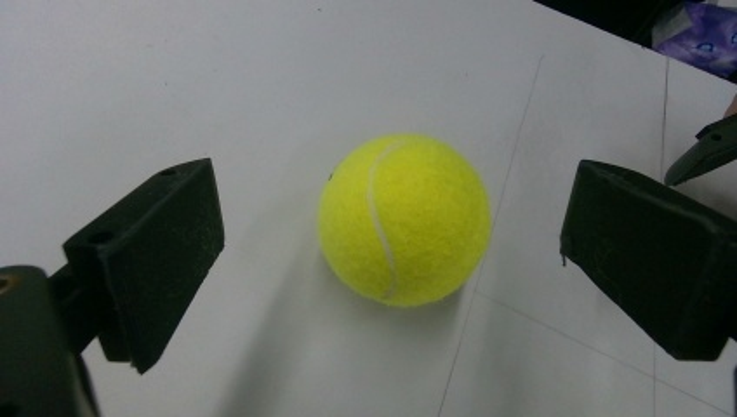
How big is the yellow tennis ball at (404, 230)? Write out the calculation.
True span ≈ 6.2 cm
Endpoints: (404, 134), (404, 306)
Apparent span = 306 − 134 = 172 px
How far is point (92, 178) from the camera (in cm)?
17.0
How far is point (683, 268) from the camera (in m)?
0.06
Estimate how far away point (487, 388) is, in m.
0.16
